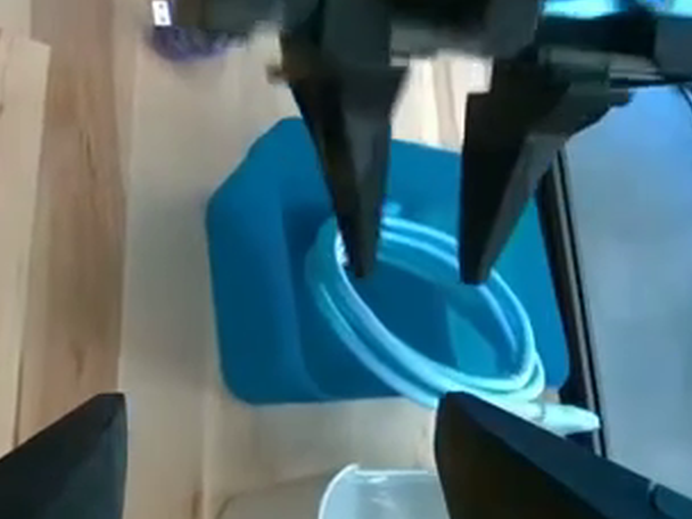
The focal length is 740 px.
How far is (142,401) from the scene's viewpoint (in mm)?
310

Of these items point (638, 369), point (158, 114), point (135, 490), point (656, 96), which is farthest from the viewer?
point (656, 96)

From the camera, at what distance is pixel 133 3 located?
1.215 ft

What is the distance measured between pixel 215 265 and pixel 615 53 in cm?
18.7

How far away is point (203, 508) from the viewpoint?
1.033 ft

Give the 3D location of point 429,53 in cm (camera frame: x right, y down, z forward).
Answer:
(2.3, -6.1, 23.1)

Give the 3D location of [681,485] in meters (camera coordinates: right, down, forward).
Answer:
(0.915, 0.633, 2.190)

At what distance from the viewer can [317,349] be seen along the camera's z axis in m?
0.318

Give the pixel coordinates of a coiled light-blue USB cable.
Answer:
(435, 360)

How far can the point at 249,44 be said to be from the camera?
0.418 metres

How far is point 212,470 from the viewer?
1.063 ft

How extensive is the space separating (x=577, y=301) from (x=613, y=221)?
6.409ft

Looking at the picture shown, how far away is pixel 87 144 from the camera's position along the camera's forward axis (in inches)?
12.94

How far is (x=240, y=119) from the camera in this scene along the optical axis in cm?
39.6

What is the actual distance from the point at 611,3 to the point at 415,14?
0.066 meters

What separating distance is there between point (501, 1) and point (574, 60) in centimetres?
3.9

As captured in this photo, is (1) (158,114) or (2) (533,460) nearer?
(2) (533,460)

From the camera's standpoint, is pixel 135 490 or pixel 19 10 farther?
pixel 19 10
